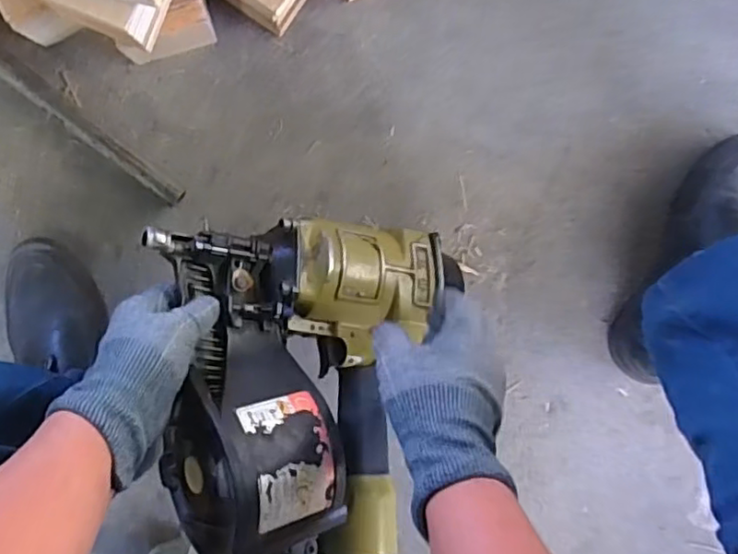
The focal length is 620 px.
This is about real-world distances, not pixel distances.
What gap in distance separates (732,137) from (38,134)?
0.742 metres

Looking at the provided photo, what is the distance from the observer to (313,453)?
461 millimetres

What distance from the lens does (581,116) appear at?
0.683 m

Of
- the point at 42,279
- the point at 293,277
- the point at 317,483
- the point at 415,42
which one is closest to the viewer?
the point at 317,483

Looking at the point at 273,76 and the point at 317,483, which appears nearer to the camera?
the point at 317,483

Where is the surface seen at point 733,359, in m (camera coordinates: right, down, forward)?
(0.276, 0.060, 0.521)

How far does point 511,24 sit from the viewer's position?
670 mm

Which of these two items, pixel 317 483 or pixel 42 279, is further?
pixel 42 279

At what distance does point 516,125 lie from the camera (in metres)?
0.678

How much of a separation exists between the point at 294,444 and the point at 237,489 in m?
0.053

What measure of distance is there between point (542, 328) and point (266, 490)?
386mm

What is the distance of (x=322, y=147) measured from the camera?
67.1 centimetres

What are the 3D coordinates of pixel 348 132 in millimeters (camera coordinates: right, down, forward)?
(-24, -160, 673)

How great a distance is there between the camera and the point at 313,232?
0.530 meters

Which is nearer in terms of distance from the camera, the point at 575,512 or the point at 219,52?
the point at 219,52

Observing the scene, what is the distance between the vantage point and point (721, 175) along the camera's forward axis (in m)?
0.652

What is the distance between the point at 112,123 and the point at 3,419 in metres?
0.334

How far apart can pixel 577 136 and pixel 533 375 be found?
26.1 cm

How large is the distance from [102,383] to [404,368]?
0.670 ft

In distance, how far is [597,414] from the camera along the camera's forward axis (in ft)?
2.364

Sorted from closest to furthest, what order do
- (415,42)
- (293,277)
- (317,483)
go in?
(317,483)
(293,277)
(415,42)

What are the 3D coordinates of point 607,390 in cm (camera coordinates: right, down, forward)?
(25.4, 12.0, 72.1)

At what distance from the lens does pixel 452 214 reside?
688 mm
